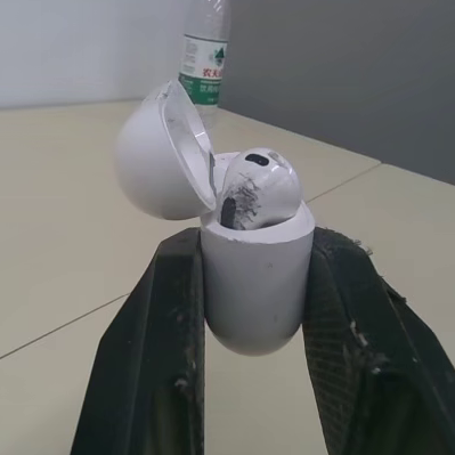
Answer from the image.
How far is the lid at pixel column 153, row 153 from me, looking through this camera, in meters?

It's about 0.073 meters away.

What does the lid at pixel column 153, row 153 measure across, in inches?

About 0.7 inches across.

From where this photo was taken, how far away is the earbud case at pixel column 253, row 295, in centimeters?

The depth is 7.7 centimeters.

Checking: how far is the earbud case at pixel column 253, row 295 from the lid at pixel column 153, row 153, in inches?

It comes to 1.2 inches.

